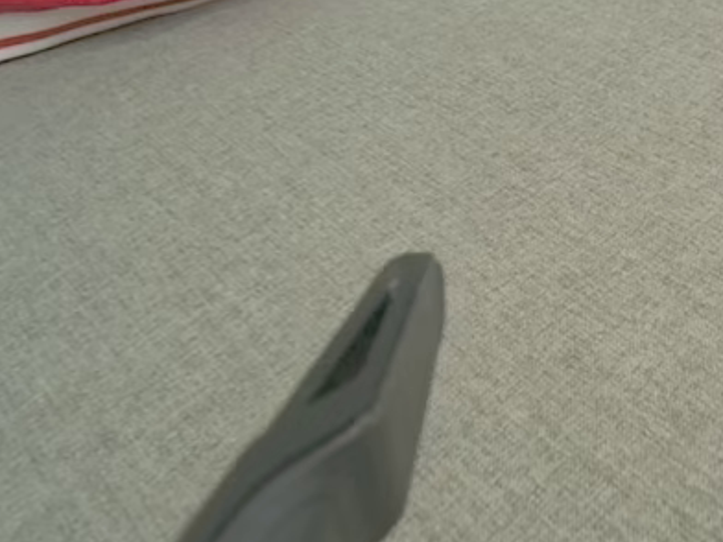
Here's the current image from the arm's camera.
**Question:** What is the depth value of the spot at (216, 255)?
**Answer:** 0.262 metres

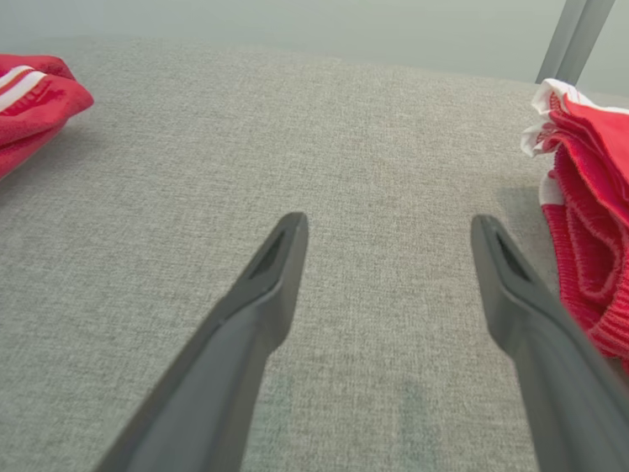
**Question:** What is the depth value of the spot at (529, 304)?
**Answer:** 0.072 metres

